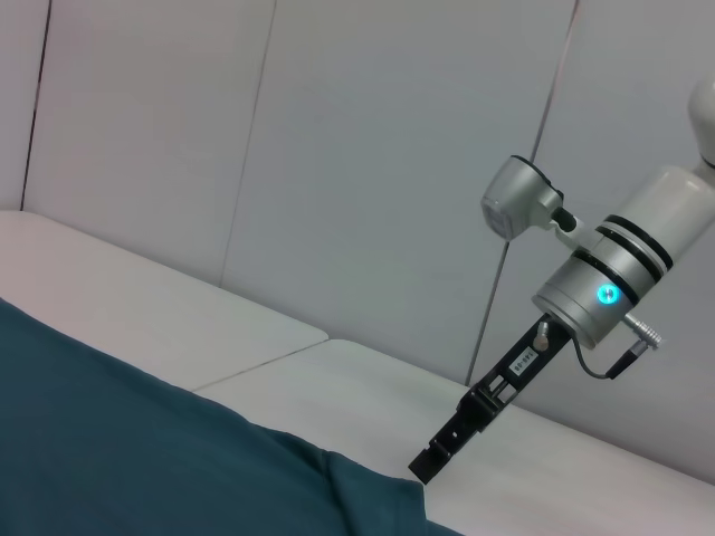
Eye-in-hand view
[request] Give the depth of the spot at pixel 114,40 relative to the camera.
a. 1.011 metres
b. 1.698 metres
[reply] a. 1.011 metres
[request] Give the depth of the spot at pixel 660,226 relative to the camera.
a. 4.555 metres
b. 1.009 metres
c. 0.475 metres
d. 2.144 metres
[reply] c. 0.475 metres
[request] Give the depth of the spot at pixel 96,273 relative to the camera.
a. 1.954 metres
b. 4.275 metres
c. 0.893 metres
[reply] c. 0.893 metres
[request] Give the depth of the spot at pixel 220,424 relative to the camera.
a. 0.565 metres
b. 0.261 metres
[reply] a. 0.565 metres
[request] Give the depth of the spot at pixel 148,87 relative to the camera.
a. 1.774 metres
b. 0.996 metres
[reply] b. 0.996 metres
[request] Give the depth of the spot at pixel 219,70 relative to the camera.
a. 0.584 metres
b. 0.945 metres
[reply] b. 0.945 metres
